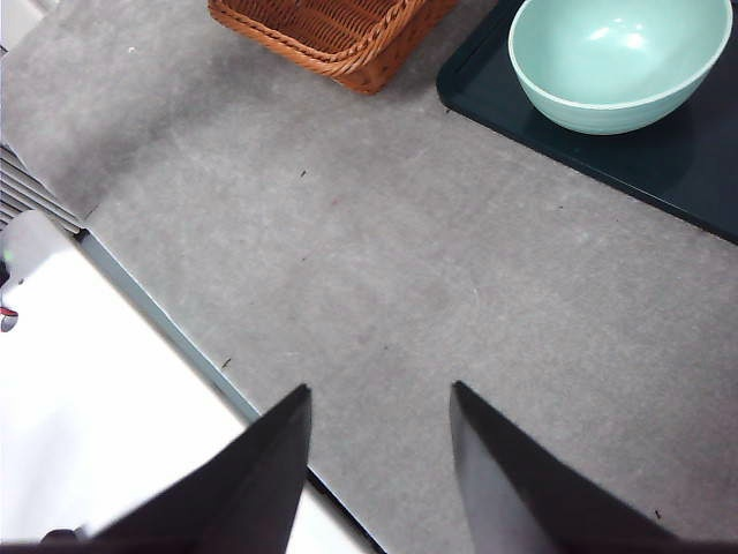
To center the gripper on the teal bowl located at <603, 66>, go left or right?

Right

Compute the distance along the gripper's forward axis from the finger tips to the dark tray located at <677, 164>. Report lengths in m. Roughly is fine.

Approximately 0.22 m

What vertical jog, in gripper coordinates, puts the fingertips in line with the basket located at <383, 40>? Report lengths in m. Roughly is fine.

Up by 0.09 m

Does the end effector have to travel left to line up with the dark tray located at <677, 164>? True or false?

False

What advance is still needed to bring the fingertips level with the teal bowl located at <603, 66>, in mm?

Approximately 282 mm

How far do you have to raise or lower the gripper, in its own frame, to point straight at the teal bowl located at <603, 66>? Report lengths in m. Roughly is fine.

Up by 0.08 m

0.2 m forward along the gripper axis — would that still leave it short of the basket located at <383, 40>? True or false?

True

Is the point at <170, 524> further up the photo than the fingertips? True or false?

False

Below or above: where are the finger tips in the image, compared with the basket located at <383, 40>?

Below

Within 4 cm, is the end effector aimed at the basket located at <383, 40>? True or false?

False

